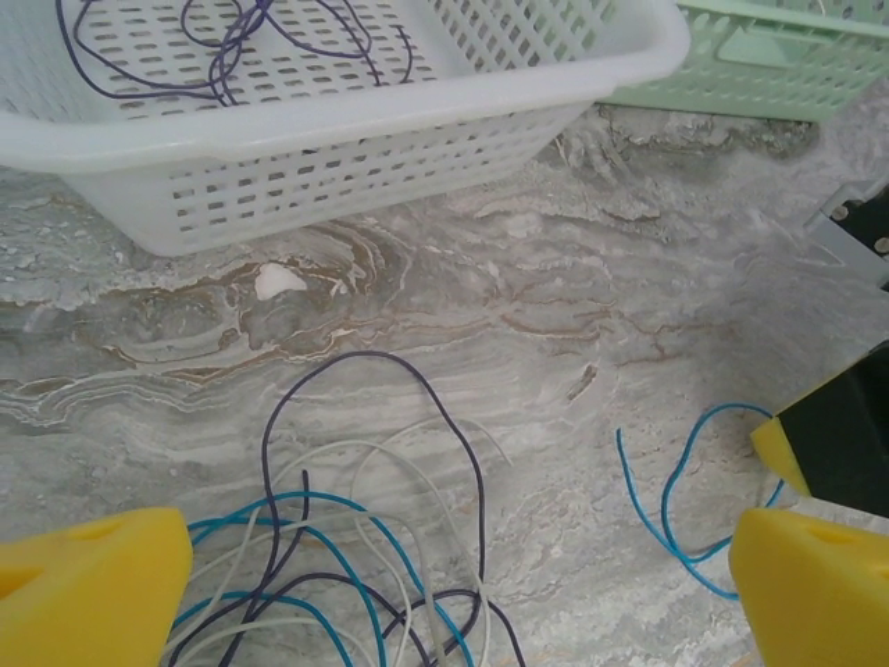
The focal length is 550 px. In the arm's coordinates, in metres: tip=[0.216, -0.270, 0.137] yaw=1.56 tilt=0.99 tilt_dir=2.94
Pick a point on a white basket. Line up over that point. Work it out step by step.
White basket: pixel (349, 167)
Going straight down, the gripper lands at: (365, 593)
Error right in the picture ≈ -0.027 m
Error up in the picture ≈ 0.141 m
Picture right, in the arm's axes = (cos(yaw), sin(yaw)) = (cos(1.56), sin(1.56)) = (0.011, 1.000)
Picture up, in the arm's axes = (-sin(yaw), cos(yaw)) = (-1.000, 0.011)
Move = error right × picture right + error up × picture up = -0.027 × (0.011, 1.000) + 0.141 × (-1.000, 0.011) = (-0.141, -0.025) m
Target = tip + move = (0.216, -0.270) + (-0.141, -0.025) = (0.075, -0.295) m
Distance to move = √((-0.141)² + (-0.025)²) = 0.143 m
Lined up to begin with (within 0.02 m)? 0.143 ≥ 0.02, so no
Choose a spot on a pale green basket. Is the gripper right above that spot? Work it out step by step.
Pale green basket: pixel (778, 77)
Going straight down, the gripper lands at: (365, 593)
Error right in the picture ≈ 0.244 m
Error up in the picture ≈ 0.315 m
Picture right, in the arm's axes = (cos(yaw), sin(yaw)) = (cos(1.56), sin(1.56)) = (0.011, 1.000)
Picture up, in the arm's axes = (-sin(yaw), cos(yaw)) = (-1.000, 0.011)
Move = error right × picture right + error up × picture up = 0.244 × (0.011, 1.000) + 0.315 × (-1.000, 0.011) = (-0.312, 0.247) m
Target = tip + move = (0.216, -0.270) + (-0.312, 0.247) = (-0.096, -0.023) m
Distance to move = √((-0.312)² + 0.247²) = 0.398 m
Lined up (within 0.02 m)? 0.398 ≥ 0.02, so no
